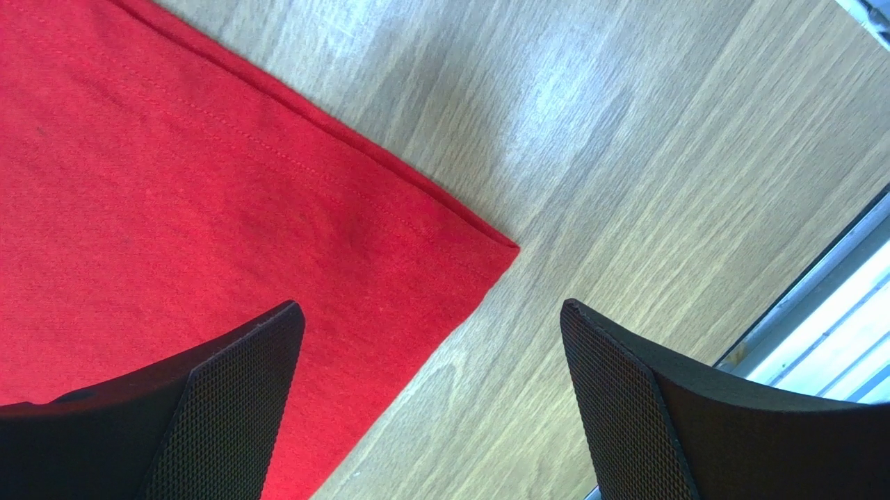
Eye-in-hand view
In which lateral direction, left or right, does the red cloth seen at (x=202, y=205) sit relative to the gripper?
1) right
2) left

2

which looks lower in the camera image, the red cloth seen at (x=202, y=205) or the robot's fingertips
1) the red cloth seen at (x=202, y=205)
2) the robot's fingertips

2

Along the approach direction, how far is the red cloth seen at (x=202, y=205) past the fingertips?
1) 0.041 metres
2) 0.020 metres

1

